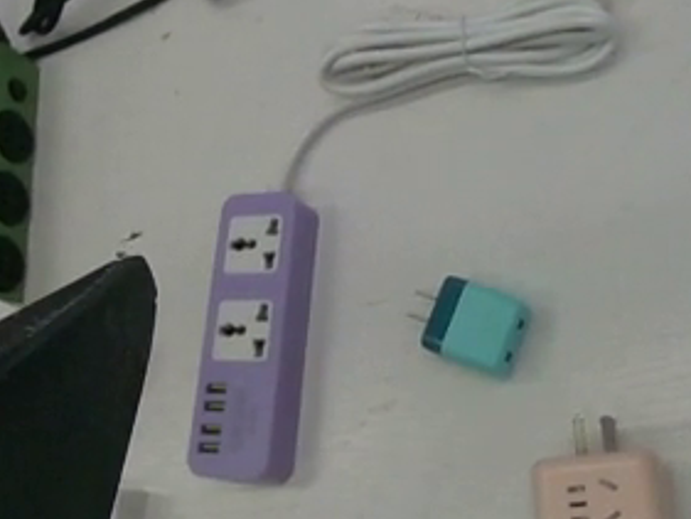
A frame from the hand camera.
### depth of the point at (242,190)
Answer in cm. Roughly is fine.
Approximately 61 centimeters.

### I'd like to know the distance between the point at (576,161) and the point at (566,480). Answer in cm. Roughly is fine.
Approximately 18 centimeters.

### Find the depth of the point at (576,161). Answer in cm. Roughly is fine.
Approximately 53 centimeters.

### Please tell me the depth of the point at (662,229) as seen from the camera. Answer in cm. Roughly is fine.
Approximately 50 centimeters.

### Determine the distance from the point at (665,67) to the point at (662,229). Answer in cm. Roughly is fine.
Approximately 9 centimeters.

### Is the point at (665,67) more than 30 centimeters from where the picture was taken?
Yep.

